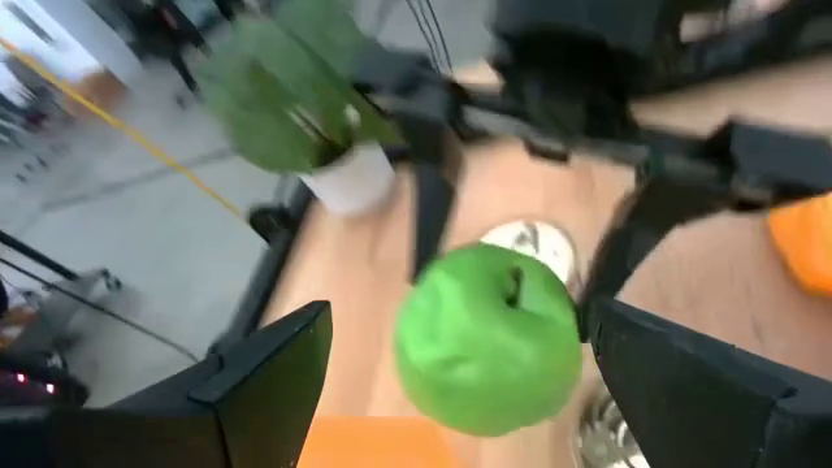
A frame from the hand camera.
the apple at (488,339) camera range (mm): 141
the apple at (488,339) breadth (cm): 6.9
